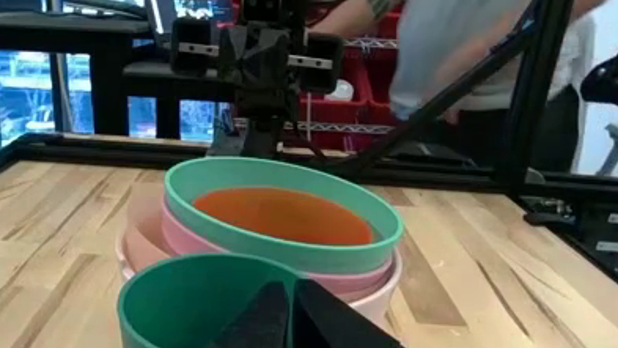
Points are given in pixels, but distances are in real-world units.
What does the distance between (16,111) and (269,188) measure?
10.657 ft

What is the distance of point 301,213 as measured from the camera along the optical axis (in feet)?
1.253

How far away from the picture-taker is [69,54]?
3.324ft

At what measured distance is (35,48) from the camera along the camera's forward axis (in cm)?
100.8

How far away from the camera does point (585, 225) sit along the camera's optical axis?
0.840m

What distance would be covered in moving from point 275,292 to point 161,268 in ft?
0.381

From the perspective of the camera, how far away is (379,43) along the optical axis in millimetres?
2281

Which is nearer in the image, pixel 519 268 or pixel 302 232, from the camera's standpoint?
pixel 302 232

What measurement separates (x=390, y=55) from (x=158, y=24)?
1.416m

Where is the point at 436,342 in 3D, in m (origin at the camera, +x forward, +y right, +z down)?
(0.410, 0.100, 0.134)

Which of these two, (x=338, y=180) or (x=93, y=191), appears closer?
(x=338, y=180)

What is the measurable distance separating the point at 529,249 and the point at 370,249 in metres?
0.414

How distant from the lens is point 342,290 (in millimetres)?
270

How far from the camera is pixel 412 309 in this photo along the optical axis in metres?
0.455

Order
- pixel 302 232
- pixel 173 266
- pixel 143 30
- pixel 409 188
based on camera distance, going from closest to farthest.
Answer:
pixel 173 266, pixel 302 232, pixel 409 188, pixel 143 30

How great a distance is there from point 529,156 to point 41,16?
1.057 metres

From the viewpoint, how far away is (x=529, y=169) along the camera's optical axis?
863 mm

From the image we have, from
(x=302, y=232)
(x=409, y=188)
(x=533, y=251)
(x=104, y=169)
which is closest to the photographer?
(x=302, y=232)

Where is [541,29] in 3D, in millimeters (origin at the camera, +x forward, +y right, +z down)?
(746, 306, -191)

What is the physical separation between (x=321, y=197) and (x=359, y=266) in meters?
0.118

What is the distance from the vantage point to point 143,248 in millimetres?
281

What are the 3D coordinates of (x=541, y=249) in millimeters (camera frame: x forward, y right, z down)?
(625, 267, 89)

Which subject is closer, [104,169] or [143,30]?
[104,169]
